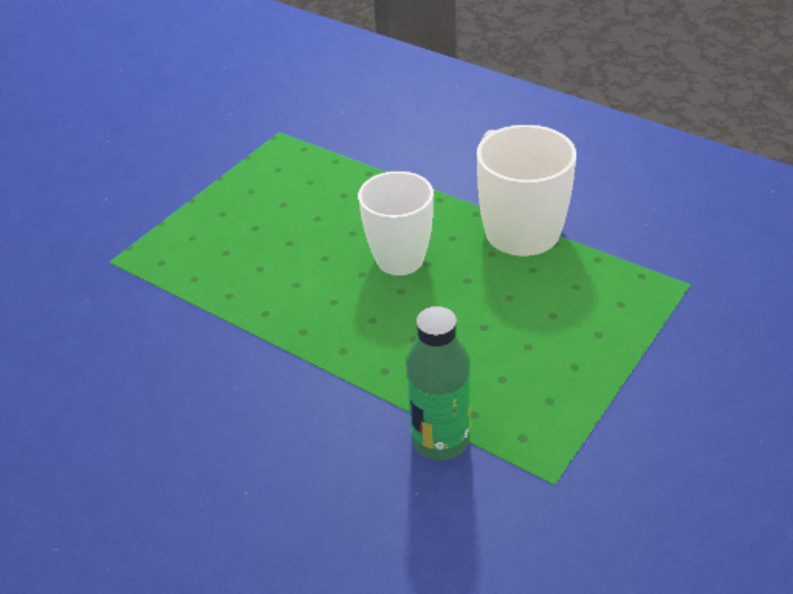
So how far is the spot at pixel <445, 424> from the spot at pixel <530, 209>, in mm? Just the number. 265
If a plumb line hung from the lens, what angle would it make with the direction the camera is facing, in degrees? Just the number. 47
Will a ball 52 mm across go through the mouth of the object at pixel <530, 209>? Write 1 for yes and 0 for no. 1
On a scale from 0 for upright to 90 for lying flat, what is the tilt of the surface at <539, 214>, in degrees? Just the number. 4
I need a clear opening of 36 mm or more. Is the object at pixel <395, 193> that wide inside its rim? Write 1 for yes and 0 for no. 1
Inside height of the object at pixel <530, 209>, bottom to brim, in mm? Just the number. 94
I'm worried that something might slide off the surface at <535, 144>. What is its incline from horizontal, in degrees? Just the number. 89
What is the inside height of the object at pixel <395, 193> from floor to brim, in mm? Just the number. 83
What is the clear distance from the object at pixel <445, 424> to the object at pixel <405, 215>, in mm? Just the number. 174
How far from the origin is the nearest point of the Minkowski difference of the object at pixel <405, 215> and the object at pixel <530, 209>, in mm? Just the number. 51
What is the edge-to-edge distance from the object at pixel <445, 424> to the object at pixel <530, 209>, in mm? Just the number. 213
